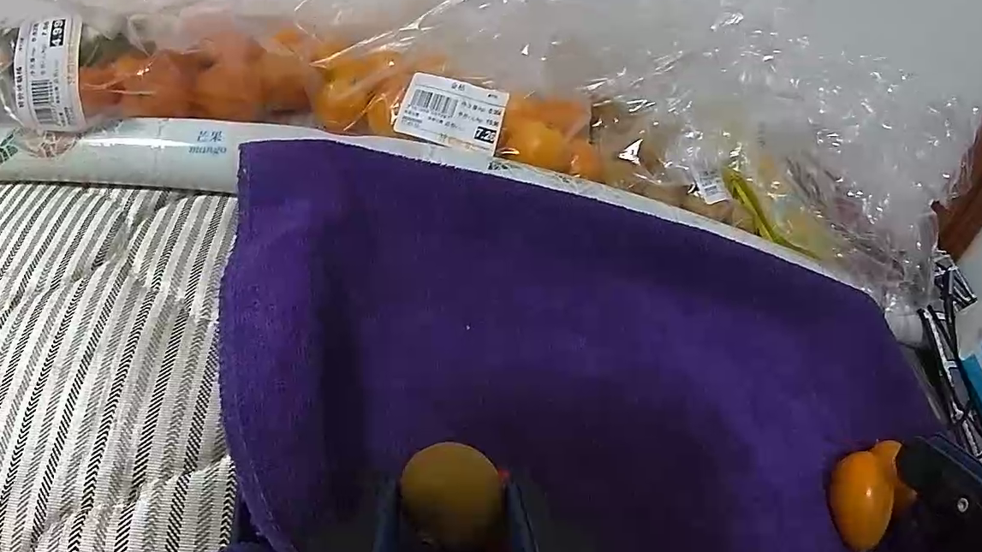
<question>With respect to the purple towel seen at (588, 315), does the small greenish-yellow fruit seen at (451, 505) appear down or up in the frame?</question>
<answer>Down</answer>
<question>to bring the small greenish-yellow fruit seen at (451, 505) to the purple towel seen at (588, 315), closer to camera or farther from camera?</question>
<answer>Farther</answer>
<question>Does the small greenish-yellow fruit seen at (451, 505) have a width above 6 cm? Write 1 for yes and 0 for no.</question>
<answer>0</answer>
